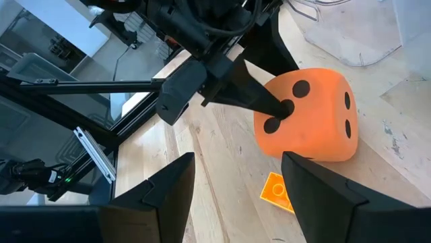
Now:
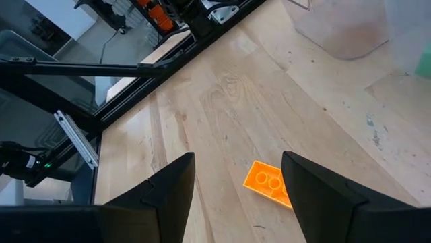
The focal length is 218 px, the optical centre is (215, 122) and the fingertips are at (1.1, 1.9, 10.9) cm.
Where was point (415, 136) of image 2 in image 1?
out of view
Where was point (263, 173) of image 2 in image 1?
[280, 184]
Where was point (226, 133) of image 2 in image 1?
[240, 145]
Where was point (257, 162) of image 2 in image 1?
[273, 173]
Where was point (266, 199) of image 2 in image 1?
[284, 212]
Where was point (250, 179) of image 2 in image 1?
[267, 191]
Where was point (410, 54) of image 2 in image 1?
[426, 59]
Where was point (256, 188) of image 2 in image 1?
[273, 200]
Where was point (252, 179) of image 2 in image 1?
[269, 191]
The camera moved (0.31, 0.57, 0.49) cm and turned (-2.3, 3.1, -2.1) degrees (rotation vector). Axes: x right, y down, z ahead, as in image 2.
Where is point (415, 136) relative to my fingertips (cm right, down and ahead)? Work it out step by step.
Same point in image 1: out of view, so can't triangulate
Depth ≈ 19.8 cm
Right of the camera ≈ 18.4 cm
Down from the camera ≈ 1.3 cm
From the fingertips = (right, down, depth) - fingertips = (18.4, 1.3, 19.8) - (1.1, 1.9, 10.9) = (17.3, -0.6, 8.9) cm
Between the fingers? no
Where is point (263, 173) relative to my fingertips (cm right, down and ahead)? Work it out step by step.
Same point in image 1: (280, 184)
Lens distortion: small
With the camera's turn undone = (280, 184) rotated by (2.3, -3.1, 2.1) degrees = (265, 176)
Shift in y = 176 - 173 = 3 px, too small to triangulate
Depth ≈ 24.1 cm
Right of the camera = (x - centre x) × depth / focal length = (263 - 215) × 24.1 / 218 = 5.3 cm
Down from the camera = (y - centre y) × depth / focal length = (173 - 122) × 24.1 / 218 = 5.6 cm
From the fingertips = (right, down, depth) - fingertips = (5.3, 5.6, 24.1) - (1.1, 1.9, 10.9) = (4.2, 3.7, 13.2) cm
Between the fingers? no
